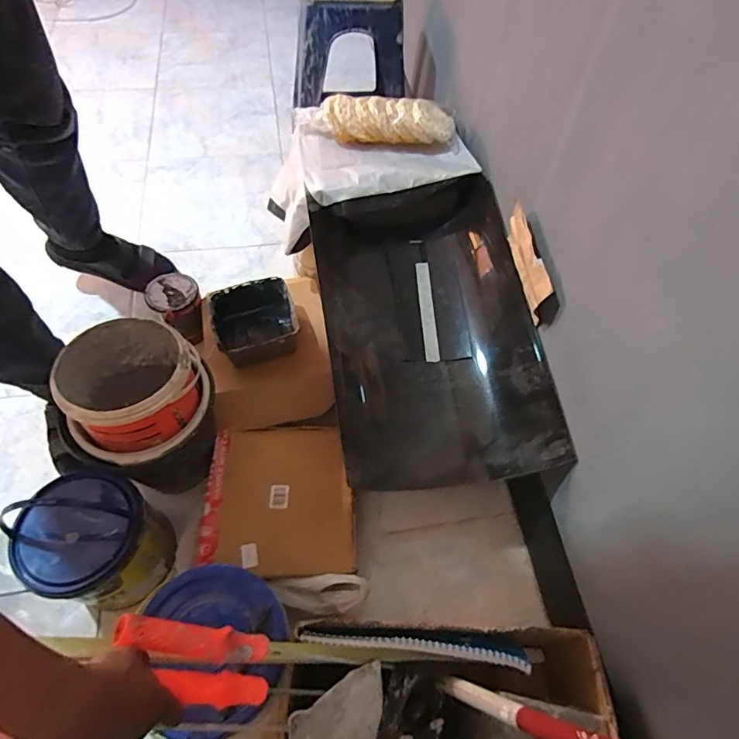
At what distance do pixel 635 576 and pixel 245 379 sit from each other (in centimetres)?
71.9

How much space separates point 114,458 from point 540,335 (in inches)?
27.00

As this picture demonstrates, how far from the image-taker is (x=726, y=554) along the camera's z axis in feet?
1.674

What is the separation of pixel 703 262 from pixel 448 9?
95.1cm

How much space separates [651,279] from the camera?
54.7 cm

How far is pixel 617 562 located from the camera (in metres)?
0.652

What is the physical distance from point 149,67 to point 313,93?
913mm

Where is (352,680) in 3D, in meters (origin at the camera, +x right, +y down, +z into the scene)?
(-0.022, 0.392, 0.613)

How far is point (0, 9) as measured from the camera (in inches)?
22.28

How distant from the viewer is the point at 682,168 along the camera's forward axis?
0.481m

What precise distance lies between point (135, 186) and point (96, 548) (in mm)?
1078

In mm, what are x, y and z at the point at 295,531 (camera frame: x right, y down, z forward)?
(-127, 276, 832)

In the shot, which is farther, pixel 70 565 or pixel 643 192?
pixel 70 565

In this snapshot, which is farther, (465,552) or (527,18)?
(465,552)

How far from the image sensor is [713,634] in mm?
526

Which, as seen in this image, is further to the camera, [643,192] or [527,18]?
[527,18]

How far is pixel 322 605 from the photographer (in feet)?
2.564

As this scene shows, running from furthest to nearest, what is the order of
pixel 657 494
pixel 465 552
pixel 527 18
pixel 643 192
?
pixel 465 552 > pixel 527 18 > pixel 657 494 > pixel 643 192

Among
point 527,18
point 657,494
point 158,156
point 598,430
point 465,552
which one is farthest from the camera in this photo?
point 158,156

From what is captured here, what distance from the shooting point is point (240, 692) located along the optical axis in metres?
0.545

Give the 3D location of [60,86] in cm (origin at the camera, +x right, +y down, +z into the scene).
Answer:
(-44.3, -40.5, 69.6)

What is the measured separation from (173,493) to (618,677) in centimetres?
80.1

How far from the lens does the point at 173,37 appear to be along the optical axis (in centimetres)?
182.0
